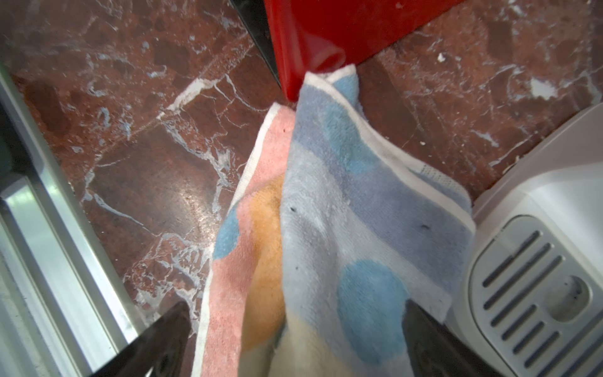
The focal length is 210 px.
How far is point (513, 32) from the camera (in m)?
0.166
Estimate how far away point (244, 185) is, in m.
0.158
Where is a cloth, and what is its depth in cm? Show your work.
Pixel: (348, 228)
Edge pixels: (232, 202), (454, 291)
Span in the image = sqrt((454 - 232)**2 + (291 - 202)**2) = 239 px
True span ~ 14.0 cm
Distance from the camera = focal length * true span / span in the image = 210 * 14.0 / 239 = 12.3 cm
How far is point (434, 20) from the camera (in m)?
0.168
